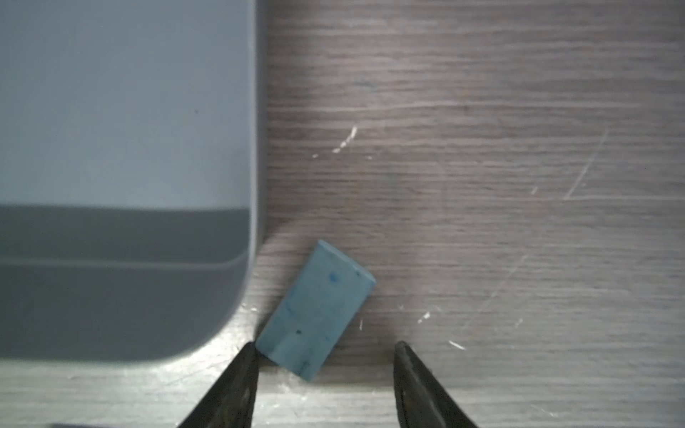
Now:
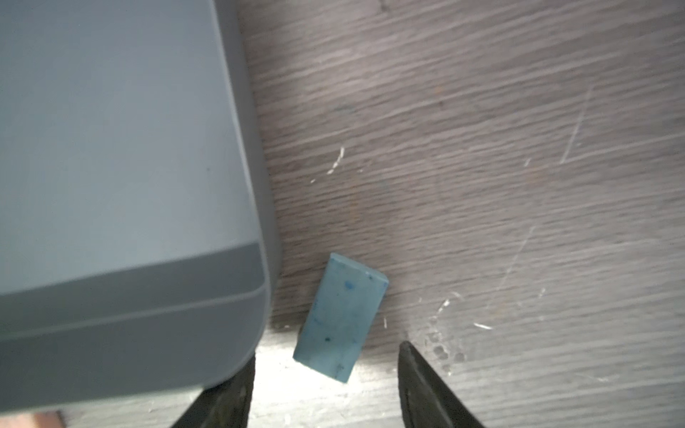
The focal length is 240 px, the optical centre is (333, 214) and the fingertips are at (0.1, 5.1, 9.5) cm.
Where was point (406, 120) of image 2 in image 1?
[428, 115]
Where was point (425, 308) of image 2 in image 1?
[404, 317]
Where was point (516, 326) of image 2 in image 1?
[488, 350]
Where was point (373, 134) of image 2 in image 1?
[390, 122]
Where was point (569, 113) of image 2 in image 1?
[583, 152]
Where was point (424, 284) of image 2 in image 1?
[408, 292]
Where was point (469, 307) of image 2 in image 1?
[447, 324]
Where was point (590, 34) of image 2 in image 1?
[619, 79]
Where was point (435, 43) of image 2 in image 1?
[474, 42]
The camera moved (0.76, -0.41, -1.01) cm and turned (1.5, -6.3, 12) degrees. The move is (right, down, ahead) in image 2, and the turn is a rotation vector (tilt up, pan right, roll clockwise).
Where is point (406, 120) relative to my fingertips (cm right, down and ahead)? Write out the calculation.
Match in image 1: (428, 115)
Lens distortion: small
With the camera's turn undone = (428, 115) rotated by (-1.5, 6.3, -12) degrees = (435, 97)
Disparity in x = 435 - 406 = 29 px
Pixels from centre = 435 - 333 = 102 px
Depth = (focal length · move right - pixels from centre · move ahead) / disparity = (240 · 0.76 - 102 · (-1.01)) / 29 = (182.4 - (-103.02)) / 29 = 285.42 / 29 = 9.8 cm
Right of the camera ≈ 3.0 cm
Down from the camera ≈ -3.6 cm
Offset = (right, down, depth) - fingertips = (3.0, -3.6, 9.8) - (0.1, 5.1, 9.5) = (2.9, -8.7, 0.3) cm
If I closed now, would that point be between the fingertips? no
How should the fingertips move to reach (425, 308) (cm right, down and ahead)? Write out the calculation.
Match in image 1: (404, 317)
Lens distortion: small
With the camera's turn undone = (404, 317) rotated by (-1.5, 6.3, -12) degrees = (457, 308)
Disparity in x = 457 - 425 = 32 px
Pixels from centre = 457 - 333 = 124 px
Depth = (focal length · move right - pixels from centre · move ahead) / disparity = (240 · 0.76 - 124 · (-1.01)) / 32 = (182.4 - (-125.24)) / 32 = 307.64 / 32 = 9.6 cm
Right of the camera ≈ 3.7 cm
Down from the camera ≈ 3.5 cm
Offset = (right, down, depth) - fingertips = (3.7, 3.5, 9.6) - (0.1, 5.1, 9.5) = (3.6, -1.6, 0.1) cm
If I closed now, would that point be between the fingertips? maybe
